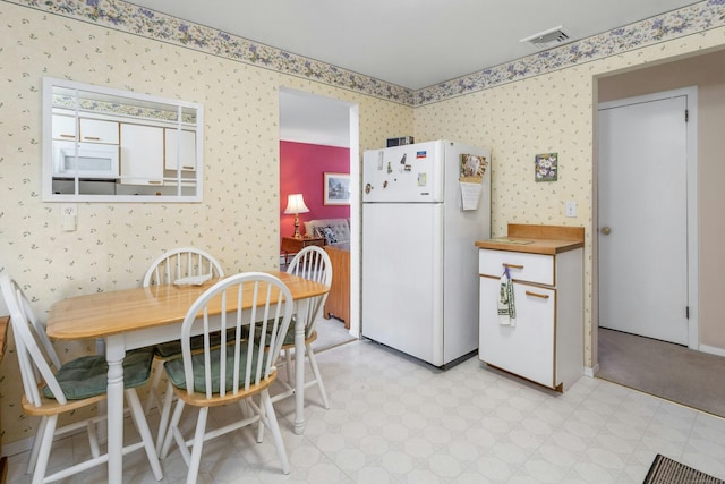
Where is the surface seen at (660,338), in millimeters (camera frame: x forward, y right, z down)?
(3193, 2505, 808)

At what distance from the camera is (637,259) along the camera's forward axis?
327 cm

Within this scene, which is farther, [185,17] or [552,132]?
[552,132]

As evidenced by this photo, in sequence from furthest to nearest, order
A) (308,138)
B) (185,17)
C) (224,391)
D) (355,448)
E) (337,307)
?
1. (308,138)
2. (337,307)
3. (185,17)
4. (355,448)
5. (224,391)

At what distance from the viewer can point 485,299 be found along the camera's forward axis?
261 cm

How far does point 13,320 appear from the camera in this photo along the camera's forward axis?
1.26 meters

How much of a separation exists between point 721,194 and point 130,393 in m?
3.95

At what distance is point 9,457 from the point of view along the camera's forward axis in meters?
1.81

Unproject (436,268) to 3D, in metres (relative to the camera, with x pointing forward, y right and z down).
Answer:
(2.61, 0.51, 0.18)

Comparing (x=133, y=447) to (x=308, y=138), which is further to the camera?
(x=308, y=138)

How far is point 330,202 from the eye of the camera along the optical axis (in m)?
7.35

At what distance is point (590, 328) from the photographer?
2578 mm

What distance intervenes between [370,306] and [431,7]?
2.15 metres

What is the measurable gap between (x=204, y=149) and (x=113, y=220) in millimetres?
659

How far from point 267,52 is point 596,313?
2898mm

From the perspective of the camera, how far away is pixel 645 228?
3.21 metres

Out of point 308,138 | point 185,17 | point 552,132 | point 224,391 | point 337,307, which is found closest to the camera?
point 224,391

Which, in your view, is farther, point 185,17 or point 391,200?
point 391,200

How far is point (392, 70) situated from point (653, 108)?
7.03 ft

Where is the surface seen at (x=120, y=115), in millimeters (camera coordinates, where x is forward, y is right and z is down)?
(2070, -1316, -690)

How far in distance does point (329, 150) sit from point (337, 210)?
1165 millimetres

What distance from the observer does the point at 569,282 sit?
2402 mm

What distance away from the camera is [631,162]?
10.7ft
